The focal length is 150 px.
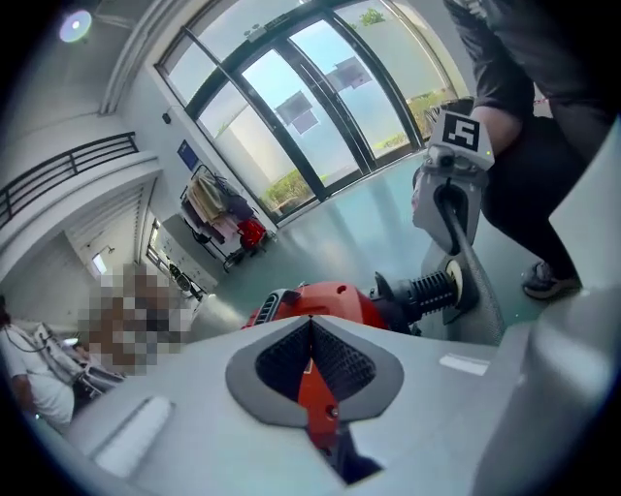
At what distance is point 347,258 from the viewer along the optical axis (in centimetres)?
101.4

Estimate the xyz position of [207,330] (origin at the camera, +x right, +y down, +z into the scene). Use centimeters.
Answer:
(-113.5, 95.6, 129.7)

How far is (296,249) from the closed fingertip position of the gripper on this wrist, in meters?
1.44

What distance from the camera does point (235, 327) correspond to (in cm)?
107.0

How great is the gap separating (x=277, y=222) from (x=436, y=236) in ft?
8.05

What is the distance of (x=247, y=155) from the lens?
6.245 feet

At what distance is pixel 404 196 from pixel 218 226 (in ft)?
7.25

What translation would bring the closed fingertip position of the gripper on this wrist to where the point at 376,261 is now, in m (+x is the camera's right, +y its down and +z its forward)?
(0.409, 0.042, 0.735)

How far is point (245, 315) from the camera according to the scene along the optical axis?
3.763ft

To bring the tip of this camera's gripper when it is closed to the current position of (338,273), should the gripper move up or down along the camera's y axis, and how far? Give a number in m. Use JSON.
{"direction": "down", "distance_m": 0.136}

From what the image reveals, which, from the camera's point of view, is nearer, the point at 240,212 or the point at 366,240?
the point at 366,240

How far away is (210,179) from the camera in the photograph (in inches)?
64.34

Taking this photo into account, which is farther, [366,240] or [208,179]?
[208,179]

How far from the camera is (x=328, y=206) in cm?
189.0

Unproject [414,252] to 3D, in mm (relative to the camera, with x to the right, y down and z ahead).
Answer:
(602, 39, 724)

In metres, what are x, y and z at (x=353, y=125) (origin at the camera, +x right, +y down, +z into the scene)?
(0.563, -1.519, 1.488)

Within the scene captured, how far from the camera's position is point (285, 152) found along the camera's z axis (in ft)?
5.90

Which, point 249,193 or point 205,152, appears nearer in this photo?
point 205,152

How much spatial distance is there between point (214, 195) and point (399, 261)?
205.2 centimetres

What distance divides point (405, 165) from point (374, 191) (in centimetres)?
61.5

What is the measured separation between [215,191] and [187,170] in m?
0.91

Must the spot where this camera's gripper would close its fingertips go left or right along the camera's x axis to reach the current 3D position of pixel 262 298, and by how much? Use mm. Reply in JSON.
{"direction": "left", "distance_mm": 413}

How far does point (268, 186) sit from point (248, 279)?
144.1cm

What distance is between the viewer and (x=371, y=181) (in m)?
1.69

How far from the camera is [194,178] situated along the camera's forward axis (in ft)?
5.26
